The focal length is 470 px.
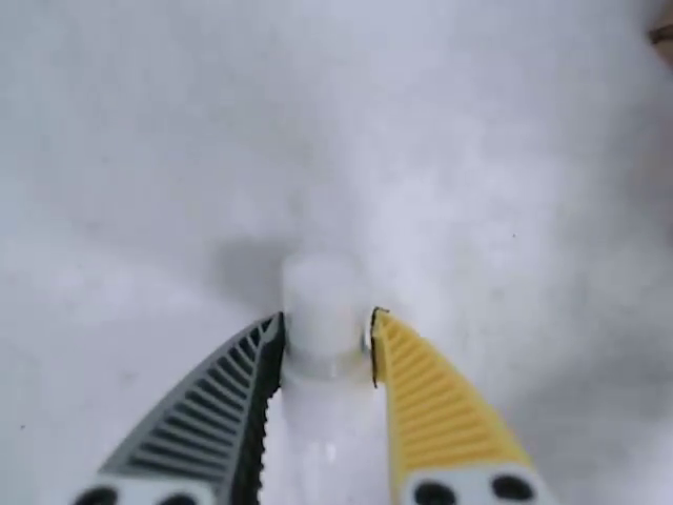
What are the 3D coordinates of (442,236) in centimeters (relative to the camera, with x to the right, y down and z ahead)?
(3.1, -0.6, 14.0)

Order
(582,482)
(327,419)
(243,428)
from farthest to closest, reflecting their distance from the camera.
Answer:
1. (582,482)
2. (327,419)
3. (243,428)

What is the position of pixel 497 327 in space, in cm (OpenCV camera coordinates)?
(5.0, 2.3, 15.0)

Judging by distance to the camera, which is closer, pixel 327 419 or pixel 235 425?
pixel 235 425

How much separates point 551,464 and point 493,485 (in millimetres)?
107

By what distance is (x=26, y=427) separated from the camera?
16.4 cm

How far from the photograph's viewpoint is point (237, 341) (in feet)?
0.378

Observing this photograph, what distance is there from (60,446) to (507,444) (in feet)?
0.501

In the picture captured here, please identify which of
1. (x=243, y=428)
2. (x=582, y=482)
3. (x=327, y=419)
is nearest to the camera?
(x=243, y=428)

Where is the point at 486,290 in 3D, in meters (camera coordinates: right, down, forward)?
(0.045, 0.011, 0.146)

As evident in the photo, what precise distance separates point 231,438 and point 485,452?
0.150ft

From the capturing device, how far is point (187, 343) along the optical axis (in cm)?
15.1

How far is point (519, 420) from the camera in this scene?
16.1cm

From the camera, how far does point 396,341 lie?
0.382 ft

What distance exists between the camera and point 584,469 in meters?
0.165

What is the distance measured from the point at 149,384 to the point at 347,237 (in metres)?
0.082

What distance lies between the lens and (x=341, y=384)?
0.122 metres

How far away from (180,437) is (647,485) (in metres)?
0.166

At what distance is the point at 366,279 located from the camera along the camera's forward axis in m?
0.144

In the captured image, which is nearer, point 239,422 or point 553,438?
point 239,422

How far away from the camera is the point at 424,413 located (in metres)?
0.094
